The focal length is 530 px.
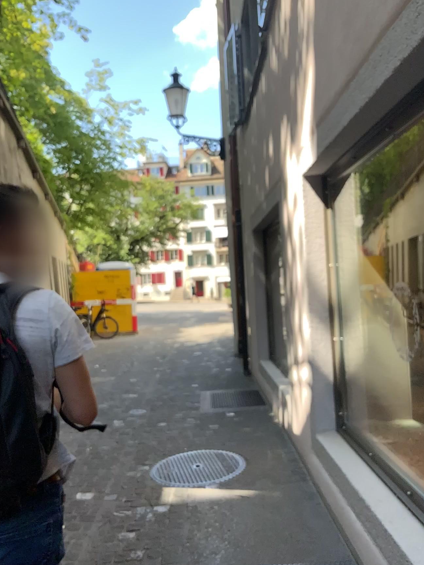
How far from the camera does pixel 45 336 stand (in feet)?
4.40

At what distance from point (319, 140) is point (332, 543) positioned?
210 centimetres

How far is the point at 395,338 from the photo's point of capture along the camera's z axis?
7.70 feet

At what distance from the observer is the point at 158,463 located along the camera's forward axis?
13.5ft

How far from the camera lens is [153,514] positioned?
3.24 meters

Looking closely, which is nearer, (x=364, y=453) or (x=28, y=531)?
(x=28, y=531)

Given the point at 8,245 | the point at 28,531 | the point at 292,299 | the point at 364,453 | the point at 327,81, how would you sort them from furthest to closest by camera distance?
the point at 292,299 → the point at 364,453 → the point at 327,81 → the point at 8,245 → the point at 28,531

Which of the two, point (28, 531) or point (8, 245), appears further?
point (8, 245)

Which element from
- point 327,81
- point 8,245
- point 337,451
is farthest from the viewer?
point 337,451

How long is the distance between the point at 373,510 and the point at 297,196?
206 centimetres

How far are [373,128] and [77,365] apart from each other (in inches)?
66.3

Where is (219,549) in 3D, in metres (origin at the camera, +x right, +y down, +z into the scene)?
(0.04, 1.39, 2.76)

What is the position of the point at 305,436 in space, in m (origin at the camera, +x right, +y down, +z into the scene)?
(0.69, 1.13, 3.90)

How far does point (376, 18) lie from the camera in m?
1.88

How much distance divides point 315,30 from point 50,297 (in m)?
2.24

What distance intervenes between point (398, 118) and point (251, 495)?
2.46m

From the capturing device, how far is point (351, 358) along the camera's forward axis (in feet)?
10.7

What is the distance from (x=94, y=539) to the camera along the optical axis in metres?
3.00

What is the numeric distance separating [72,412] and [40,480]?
177mm

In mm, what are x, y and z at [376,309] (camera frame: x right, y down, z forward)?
(783, 128, 2516)

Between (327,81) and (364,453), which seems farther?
(364,453)

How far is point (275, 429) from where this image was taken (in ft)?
16.2

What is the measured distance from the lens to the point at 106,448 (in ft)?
15.3
